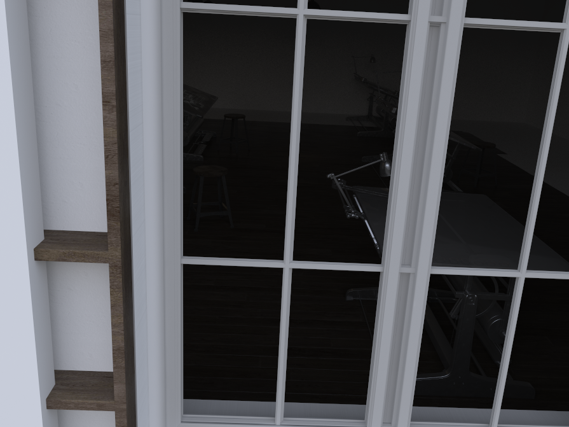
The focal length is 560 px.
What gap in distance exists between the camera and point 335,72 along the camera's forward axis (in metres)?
12.1

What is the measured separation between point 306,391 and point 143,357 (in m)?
1.59

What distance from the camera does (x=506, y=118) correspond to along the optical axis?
41.0ft

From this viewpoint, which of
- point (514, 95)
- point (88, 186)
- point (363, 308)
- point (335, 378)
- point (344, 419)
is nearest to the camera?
point (88, 186)

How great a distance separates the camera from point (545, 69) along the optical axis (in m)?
11.6

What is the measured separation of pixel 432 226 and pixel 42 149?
1.02 m

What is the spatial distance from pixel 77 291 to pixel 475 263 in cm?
182

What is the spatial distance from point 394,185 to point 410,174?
0.05 metres

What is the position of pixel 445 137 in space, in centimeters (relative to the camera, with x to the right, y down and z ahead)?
(40, -19, 140)

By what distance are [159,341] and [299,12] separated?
937 millimetres

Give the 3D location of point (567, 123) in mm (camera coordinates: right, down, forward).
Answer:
(5423, -1718, 10708)

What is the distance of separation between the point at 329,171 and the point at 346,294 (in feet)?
12.0

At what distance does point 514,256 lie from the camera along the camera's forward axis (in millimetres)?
2761

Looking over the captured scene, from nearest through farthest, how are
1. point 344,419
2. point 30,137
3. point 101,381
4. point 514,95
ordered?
point 30,137 < point 101,381 < point 344,419 < point 514,95

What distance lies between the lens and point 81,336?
1.58 m

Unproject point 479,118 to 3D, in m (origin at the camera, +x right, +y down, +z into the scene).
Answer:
(4.36, -2.12, 12.50)

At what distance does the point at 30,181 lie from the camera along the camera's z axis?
1320 millimetres

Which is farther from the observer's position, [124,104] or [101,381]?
[101,381]

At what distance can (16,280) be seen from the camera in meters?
1.35

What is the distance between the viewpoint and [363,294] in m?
3.94

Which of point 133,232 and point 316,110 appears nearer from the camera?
point 133,232

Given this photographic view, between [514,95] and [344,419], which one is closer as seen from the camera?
[344,419]

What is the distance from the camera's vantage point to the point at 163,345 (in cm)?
156
